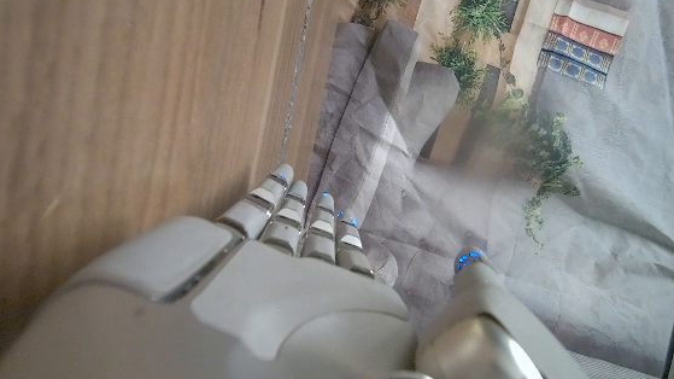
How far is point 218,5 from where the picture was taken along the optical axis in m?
0.124

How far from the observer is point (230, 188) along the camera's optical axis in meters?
0.179

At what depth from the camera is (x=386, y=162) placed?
555mm

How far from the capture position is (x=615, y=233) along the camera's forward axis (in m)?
0.557

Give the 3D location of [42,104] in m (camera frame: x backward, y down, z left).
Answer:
(-0.063, -0.018, 0.066)

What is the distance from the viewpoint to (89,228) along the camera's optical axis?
0.266ft

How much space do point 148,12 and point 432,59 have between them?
0.527 meters

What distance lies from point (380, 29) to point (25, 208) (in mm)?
573

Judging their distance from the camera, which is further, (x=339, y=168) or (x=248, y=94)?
(x=339, y=168)

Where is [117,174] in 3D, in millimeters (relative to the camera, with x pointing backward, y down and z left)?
(-87, -4, 69)

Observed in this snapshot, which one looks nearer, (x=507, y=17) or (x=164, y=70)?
(x=164, y=70)

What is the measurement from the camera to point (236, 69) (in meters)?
0.154

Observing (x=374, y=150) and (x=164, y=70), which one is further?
(x=374, y=150)

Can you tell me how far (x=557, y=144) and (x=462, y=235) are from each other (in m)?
0.243

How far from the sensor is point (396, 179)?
55.1 centimetres

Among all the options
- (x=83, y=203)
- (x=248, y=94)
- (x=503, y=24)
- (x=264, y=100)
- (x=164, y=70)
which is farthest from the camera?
(x=503, y=24)

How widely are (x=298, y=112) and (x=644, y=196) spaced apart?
27.88 inches

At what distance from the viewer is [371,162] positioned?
0.549 meters

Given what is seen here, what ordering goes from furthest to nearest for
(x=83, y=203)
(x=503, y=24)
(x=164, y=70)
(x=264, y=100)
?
1. (x=503, y=24)
2. (x=264, y=100)
3. (x=164, y=70)
4. (x=83, y=203)

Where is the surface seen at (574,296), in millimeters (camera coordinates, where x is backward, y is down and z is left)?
(-547, 205, -495)

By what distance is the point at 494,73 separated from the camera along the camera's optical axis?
1.697ft

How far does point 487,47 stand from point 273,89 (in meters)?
0.489
